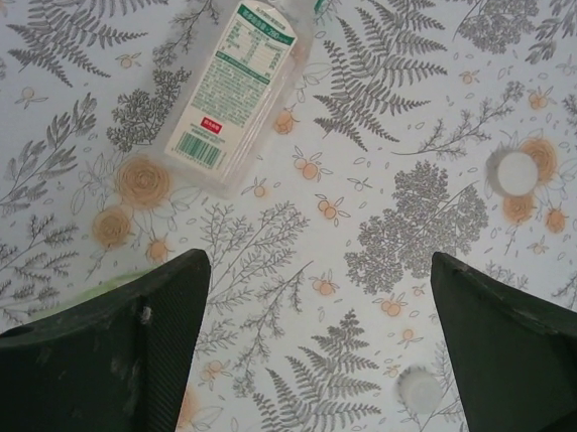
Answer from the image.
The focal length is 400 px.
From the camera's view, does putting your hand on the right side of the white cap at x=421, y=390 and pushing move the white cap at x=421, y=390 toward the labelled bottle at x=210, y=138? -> Yes
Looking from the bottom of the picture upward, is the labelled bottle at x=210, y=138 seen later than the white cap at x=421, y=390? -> Yes
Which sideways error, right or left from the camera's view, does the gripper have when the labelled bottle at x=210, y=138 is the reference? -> Right
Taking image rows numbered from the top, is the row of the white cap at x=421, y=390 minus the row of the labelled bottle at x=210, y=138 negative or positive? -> Positive
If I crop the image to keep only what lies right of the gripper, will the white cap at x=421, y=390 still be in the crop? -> Yes
